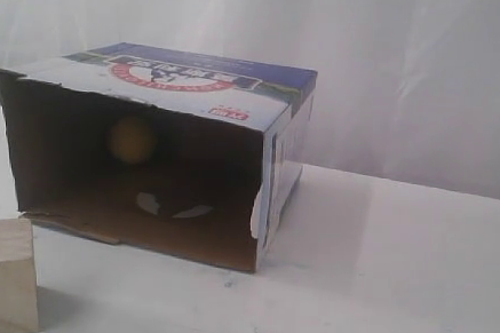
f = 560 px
What distance separates the yellow tennis ball @ x=132, y=137 from the camera?
a. 126.4 centimeters
b. 247.8 centimeters
c. 485.9 centimeters
d. 64.4 centimeters
=> d
how wide the yellow tennis ball @ x=132, y=137 is?
a. 5.3 centimeters
b. 3.3 centimeters
=> a
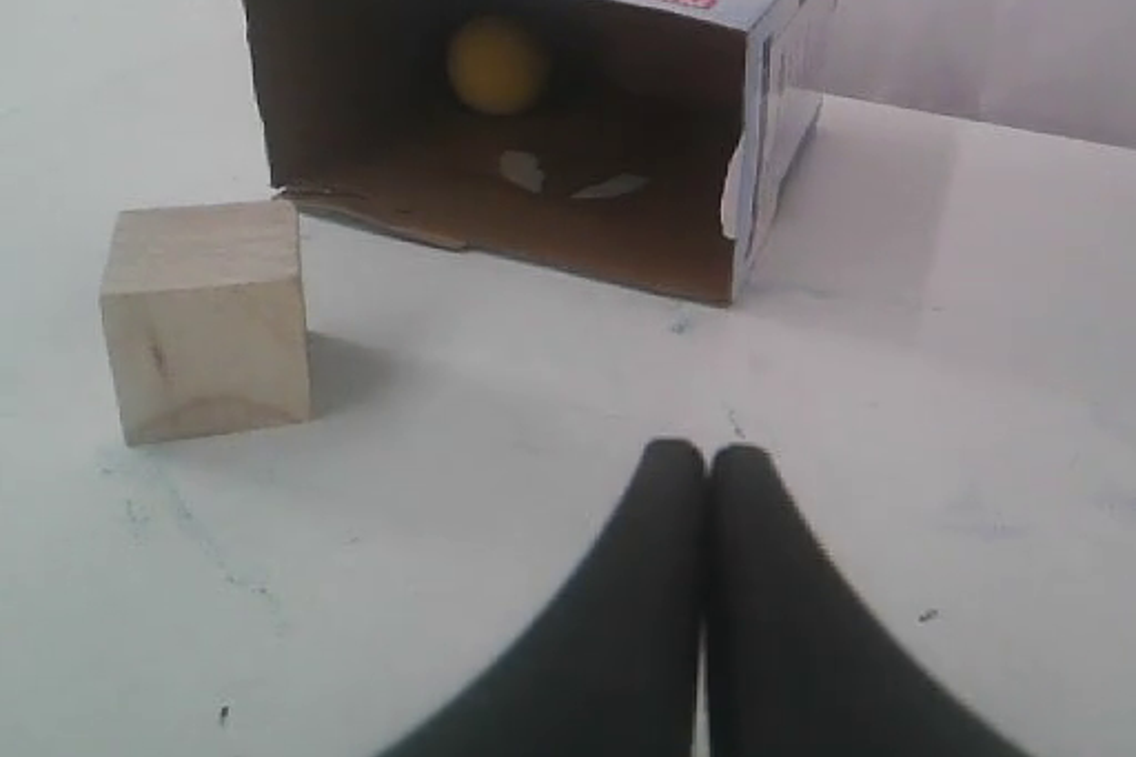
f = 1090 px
What distance separates the box @ x=677, y=5 from the camera?
a. 18.5 centimeters
b. 44.2 centimeters
c. 28.6 centimeters
d. 68.4 centimeters
=> b
